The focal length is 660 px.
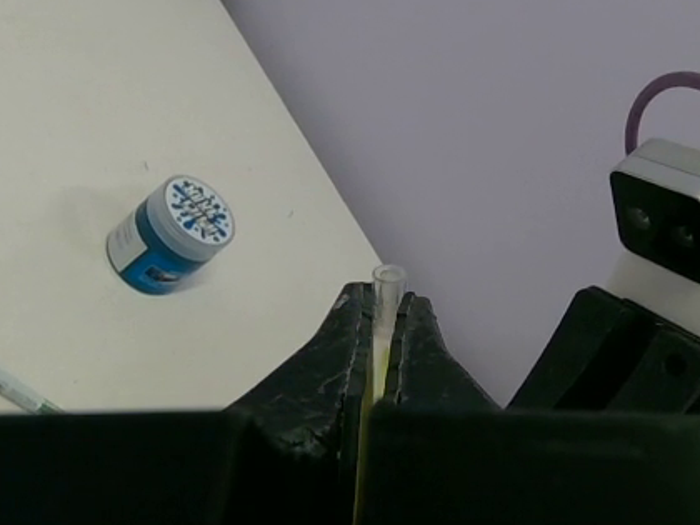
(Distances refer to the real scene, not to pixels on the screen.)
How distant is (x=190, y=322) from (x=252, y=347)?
60 millimetres

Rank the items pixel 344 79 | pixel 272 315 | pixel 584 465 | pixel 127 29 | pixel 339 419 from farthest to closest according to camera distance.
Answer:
pixel 344 79 > pixel 127 29 > pixel 272 315 > pixel 339 419 > pixel 584 465

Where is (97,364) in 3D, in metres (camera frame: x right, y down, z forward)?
(-0.162, 0.065, 0.442)

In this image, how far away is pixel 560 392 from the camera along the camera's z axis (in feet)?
0.714

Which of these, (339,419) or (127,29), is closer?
(339,419)

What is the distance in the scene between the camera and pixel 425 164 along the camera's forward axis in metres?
0.806

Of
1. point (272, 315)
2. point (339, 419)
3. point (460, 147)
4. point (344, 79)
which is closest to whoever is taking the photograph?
point (339, 419)

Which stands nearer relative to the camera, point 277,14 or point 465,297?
point 465,297

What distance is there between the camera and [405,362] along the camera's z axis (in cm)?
10.0

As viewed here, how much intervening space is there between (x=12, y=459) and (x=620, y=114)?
0.745 m

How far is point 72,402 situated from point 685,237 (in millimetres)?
358

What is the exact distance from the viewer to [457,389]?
89 mm

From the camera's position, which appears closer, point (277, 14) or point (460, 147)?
point (460, 147)

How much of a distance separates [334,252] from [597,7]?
0.397 meters

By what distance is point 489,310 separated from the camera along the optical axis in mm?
798

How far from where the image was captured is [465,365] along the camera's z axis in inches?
32.45

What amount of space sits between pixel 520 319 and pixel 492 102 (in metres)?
0.262

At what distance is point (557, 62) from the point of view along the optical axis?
0.711m

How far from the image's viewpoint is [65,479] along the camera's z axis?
35mm

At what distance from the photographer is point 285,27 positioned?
870mm

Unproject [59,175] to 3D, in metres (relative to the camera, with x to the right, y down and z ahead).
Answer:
(-0.214, -0.065, 0.503)

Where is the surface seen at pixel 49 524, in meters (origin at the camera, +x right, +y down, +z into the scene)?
(-0.014, 0.013, 0.033)

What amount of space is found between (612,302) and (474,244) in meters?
0.574
